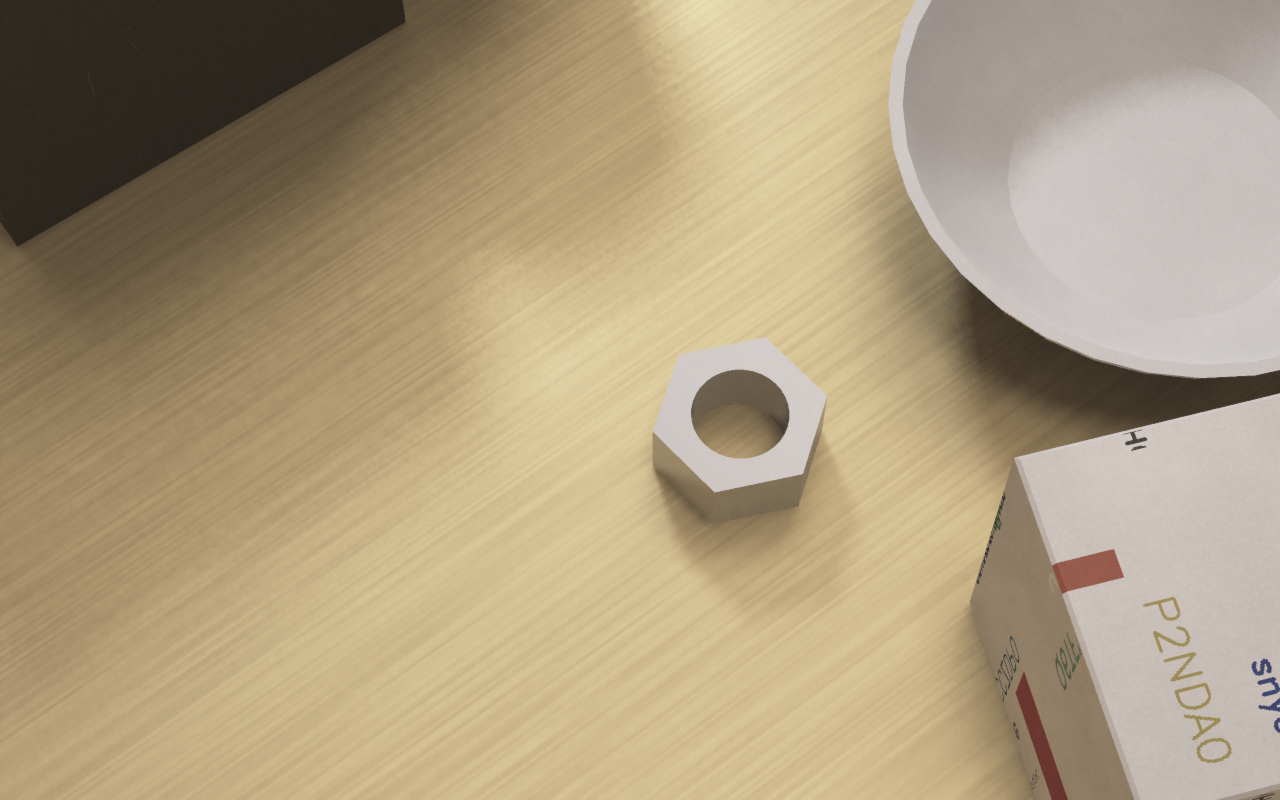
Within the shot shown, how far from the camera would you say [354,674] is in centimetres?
54.0

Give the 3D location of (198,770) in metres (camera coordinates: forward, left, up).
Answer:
(0.531, 0.089, -0.074)

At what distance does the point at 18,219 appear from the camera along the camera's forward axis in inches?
22.57

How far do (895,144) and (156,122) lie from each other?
0.161 metres

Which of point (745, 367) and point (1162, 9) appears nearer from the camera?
point (745, 367)

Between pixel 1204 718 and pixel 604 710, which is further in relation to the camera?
pixel 604 710

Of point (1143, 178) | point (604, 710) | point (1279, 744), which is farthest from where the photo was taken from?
point (1143, 178)

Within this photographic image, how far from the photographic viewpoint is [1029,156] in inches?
23.12

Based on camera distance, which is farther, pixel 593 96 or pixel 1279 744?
pixel 593 96

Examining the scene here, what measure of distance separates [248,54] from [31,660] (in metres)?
0.139

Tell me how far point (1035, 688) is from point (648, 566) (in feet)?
0.290

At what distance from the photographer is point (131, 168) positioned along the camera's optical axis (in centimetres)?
58.5

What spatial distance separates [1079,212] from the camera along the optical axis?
0.581 metres

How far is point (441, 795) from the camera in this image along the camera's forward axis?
529mm

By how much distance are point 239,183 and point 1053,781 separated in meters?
0.223

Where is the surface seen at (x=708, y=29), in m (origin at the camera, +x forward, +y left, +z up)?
(0.606, -0.016, 0.085)

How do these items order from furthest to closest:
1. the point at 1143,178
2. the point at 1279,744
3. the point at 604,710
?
1. the point at 1143,178
2. the point at 604,710
3. the point at 1279,744

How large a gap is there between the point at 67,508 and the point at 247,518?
0.125ft

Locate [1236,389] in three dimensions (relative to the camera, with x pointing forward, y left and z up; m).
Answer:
(0.567, -0.128, 0.002)

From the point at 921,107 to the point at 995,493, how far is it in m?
0.084

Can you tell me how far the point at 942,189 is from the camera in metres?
0.565

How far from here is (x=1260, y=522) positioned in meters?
0.474

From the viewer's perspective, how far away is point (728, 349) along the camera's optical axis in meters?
0.552
